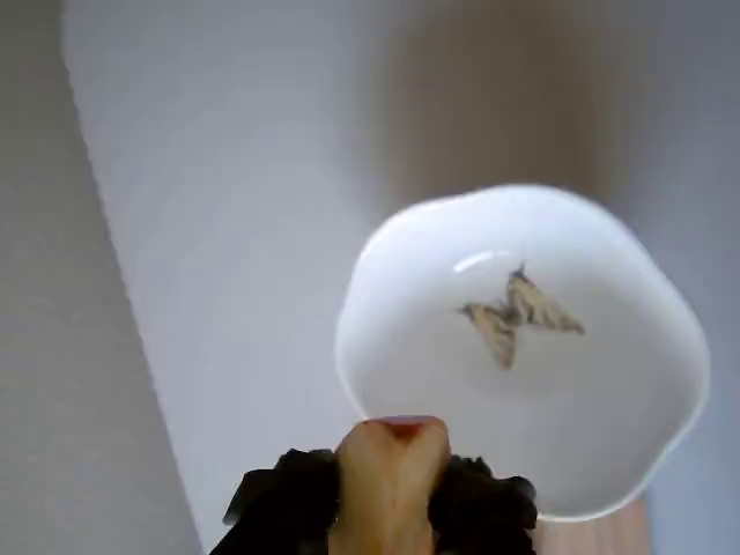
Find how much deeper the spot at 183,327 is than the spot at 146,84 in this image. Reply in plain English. The gap is 5.2 centimetres.
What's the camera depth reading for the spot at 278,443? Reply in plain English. It's 31.8 centimetres away.
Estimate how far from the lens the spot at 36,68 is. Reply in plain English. About 30.2 centimetres from the camera.
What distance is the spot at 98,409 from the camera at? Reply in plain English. I'd estimate 30.9 centimetres.
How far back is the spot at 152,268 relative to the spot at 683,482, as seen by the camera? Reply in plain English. The spot at 152,268 is 13.7 centimetres farther back.
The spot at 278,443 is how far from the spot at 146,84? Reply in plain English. approx 27.9 centimetres
